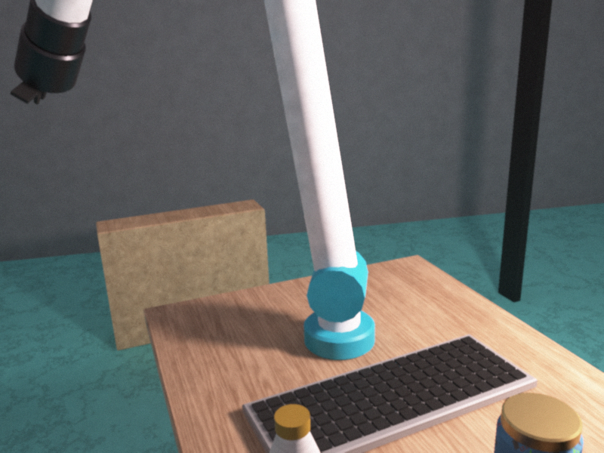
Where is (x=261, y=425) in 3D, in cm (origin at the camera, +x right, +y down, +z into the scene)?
(-4.7, 23.3, 65.7)

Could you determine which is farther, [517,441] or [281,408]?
[517,441]

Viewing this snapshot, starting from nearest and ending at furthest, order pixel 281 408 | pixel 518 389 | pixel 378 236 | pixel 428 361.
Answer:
1. pixel 281 408
2. pixel 518 389
3. pixel 428 361
4. pixel 378 236

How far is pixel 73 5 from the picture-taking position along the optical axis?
2.162 ft

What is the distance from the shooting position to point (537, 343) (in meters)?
0.83

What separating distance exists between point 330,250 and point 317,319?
13.4 centimetres

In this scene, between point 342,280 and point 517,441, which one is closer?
point 517,441

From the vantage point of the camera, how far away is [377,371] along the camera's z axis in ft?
2.45

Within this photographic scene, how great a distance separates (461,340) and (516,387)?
0.12 m

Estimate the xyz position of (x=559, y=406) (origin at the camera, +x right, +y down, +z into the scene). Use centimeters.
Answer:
(25.1, 17.5, 54.5)

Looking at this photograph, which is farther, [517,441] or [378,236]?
[378,236]

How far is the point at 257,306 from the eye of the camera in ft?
3.17

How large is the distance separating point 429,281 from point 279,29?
56.0cm

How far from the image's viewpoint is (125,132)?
8.905 feet

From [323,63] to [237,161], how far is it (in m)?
2.18

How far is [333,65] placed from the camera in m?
2.79

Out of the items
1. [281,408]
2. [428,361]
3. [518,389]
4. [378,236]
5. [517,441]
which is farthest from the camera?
[378,236]

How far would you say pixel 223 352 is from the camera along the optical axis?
835mm

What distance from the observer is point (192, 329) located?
90.2 cm

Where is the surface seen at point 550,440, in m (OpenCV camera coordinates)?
(0.224, 0.192, 0.503)

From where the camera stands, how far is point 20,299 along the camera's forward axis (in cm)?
239.5

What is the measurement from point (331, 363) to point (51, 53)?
55.2 centimetres

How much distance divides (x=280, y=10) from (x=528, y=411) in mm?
520
